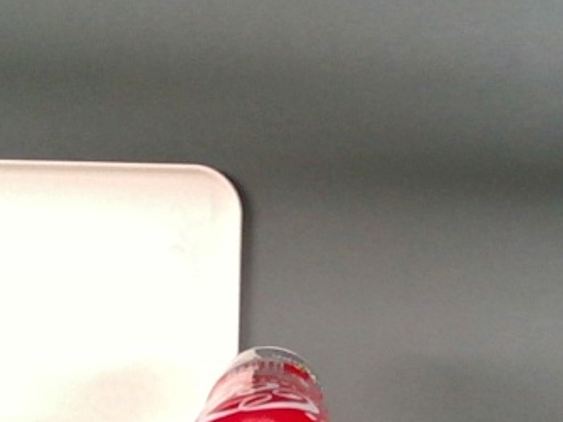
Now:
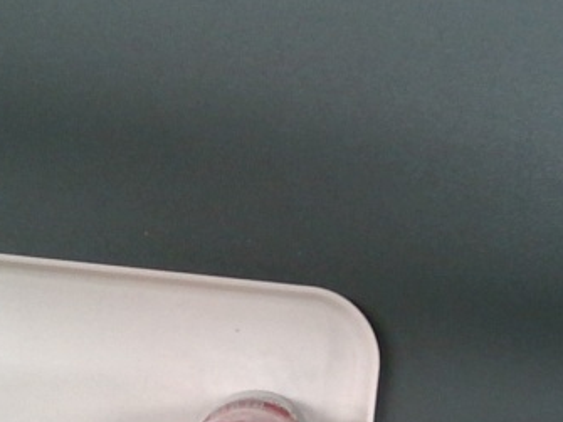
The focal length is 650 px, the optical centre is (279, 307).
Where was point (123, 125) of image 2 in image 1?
[62, 65]
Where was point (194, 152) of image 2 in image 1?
[111, 80]
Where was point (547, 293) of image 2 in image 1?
[354, 159]
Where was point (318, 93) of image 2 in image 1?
[191, 32]
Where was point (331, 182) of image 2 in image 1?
[205, 94]
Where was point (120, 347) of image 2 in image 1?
[76, 216]
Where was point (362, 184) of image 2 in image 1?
[225, 94]
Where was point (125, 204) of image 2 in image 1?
[69, 120]
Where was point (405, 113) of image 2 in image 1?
[252, 42]
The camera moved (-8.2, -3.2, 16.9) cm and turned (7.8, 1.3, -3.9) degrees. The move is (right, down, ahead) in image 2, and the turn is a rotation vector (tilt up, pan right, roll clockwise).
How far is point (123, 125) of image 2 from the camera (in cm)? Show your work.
Match in image 1: (62, 65)
Lens distortion: small
Corrected for the turn = (62, 65) rotated by (-7.8, -1.3, 3.9) degrees = (68, 146)
Parallax in x = 68 - 123 = -55 px
Pixels from centre = 68 - 279 = -211 px
Depth = (focal length * move right - pixels from centre * move ahead) / parallax = (650 * (-8.2) - (-211) * 16.9) / (-55) = (-5330 - (-3565.9)) / (-55) = -1764.1 / (-55) = 32.1 cm
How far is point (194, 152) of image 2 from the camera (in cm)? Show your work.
Match in image 1: (111, 80)
Lens distortion: small
Corrected for the turn = (111, 80) rotated by (-7.8, -1.3, 3.9) degrees = (114, 163)
Parallax in x = 114 - 194 = -80 px
Pixels from centre = 114 - 279 = -165 px
Depth = (focal length * move right - pixels from centre * move ahead) / parallax = (650 * (-8.2) - (-165) * 16.9) / (-80) = (-5330 - (-2788.5)) / (-80) = -2541.5 / (-80) = 31.8 cm
